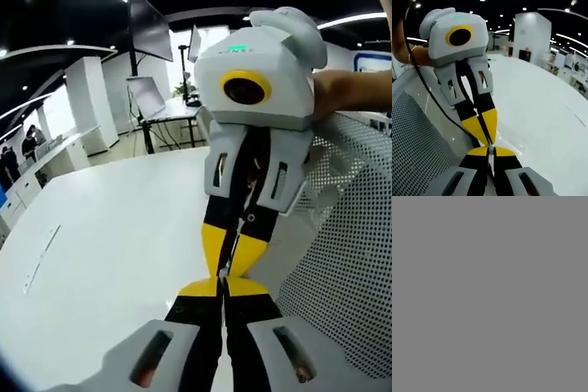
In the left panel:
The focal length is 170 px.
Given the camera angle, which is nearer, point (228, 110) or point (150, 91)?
point (228, 110)

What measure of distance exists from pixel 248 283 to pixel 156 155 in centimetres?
73.7

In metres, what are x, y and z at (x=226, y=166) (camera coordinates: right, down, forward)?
(0.022, -0.022, 0.124)

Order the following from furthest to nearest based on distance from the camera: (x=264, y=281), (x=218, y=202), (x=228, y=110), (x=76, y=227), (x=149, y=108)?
(x=149, y=108) > (x=76, y=227) > (x=264, y=281) > (x=218, y=202) > (x=228, y=110)

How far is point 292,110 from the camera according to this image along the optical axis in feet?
0.230

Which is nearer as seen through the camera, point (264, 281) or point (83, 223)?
point (264, 281)

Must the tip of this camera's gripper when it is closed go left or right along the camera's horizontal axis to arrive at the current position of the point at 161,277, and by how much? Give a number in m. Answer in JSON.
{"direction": "left", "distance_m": 0.079}

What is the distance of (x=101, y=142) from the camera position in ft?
12.213

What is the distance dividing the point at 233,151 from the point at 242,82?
6.0 cm

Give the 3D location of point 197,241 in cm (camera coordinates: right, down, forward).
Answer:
(0.3, 9.1, 34.3)

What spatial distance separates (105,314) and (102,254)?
0.151 m

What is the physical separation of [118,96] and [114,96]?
0.134m

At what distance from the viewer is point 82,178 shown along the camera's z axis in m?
0.761

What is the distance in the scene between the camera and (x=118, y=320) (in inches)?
8.84

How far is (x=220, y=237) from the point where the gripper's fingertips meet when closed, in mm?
21

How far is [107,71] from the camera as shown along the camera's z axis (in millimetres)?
3448

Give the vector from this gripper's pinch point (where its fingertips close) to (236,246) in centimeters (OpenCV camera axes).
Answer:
(1.6, -1.3, -0.1)

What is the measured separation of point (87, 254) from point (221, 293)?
405 mm

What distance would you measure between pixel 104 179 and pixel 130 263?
49.2 centimetres

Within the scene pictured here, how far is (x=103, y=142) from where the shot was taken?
12.243 ft

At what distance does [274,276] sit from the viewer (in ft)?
0.799

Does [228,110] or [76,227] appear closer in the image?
[228,110]

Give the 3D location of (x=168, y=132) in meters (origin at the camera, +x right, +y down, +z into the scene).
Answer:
(-0.497, -1.108, 2.850)

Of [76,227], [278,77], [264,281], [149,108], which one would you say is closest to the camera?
[278,77]

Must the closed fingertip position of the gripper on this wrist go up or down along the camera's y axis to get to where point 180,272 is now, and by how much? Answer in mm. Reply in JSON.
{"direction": "down", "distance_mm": 87}

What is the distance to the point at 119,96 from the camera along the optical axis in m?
3.917

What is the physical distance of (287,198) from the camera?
0.103 m
